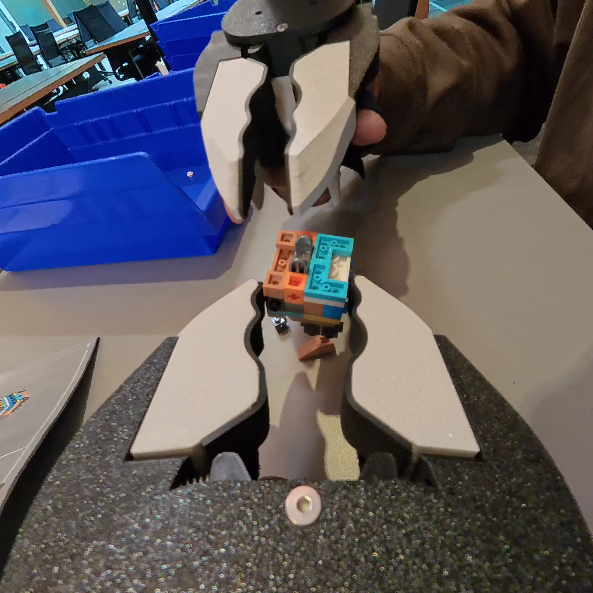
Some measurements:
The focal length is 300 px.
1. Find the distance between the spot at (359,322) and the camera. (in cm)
9.7 centimeters
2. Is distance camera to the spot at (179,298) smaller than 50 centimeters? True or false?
True
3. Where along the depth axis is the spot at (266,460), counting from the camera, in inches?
6.2 inches
